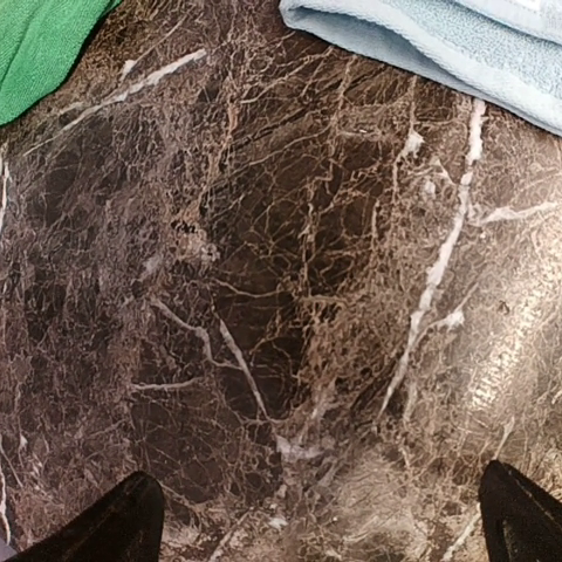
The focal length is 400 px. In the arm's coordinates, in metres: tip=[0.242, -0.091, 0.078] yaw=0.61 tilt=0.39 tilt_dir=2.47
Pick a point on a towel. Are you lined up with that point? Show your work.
Towel: at (542, 59)
Going straight down, the gripper lands at: (340, 406)
Error right in the image ≈ 0.087 m
Error up in the image ≈ 0.142 m
Image right, in the arm's axes = (cos(yaw), sin(yaw)) = (cos(0.61), sin(0.61)) = (0.820, 0.573)
Image up, in the arm's axes = (-sin(yaw), cos(yaw)) = (-0.573, 0.820)
Move = error right · image right + error up · image up = 0.087 · (0.820, 0.573) + 0.142 · (-0.573, 0.820) = (-0.010, 0.166) m
Goal = tip + move = (0.242, -0.091) + (-0.010, 0.166) = (0.232, 0.075) m
Distance to move = √((-0.010)² + 0.166²) = 0.166 m
Lined up (within 0.02 m)? 0.166 ≥ 0.02, so no
